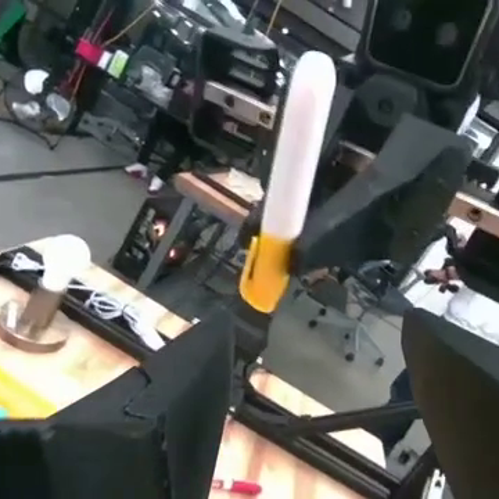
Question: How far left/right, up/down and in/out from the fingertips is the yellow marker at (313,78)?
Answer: left by 0.003 m; up by 0.058 m; forward by 0.013 m

